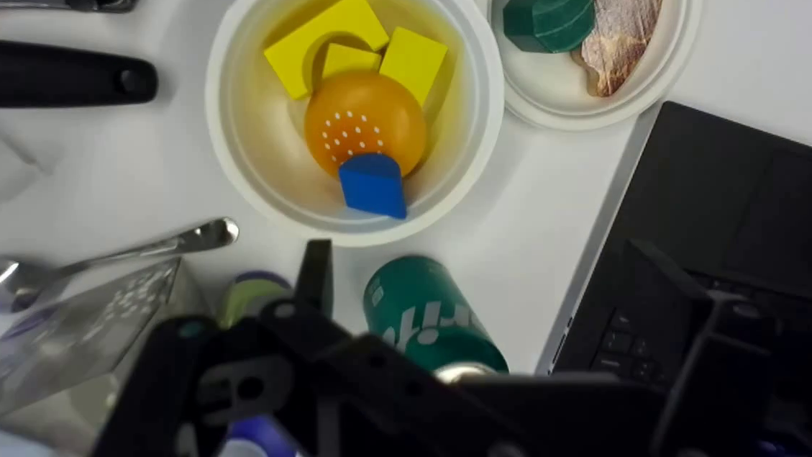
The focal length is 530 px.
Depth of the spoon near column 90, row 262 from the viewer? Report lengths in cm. 33.1
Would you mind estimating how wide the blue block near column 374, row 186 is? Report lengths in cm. 3.4
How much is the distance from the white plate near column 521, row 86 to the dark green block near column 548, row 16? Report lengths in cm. 5.3
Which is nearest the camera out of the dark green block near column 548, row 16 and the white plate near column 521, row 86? dark green block
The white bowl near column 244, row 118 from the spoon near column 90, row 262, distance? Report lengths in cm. 14.8
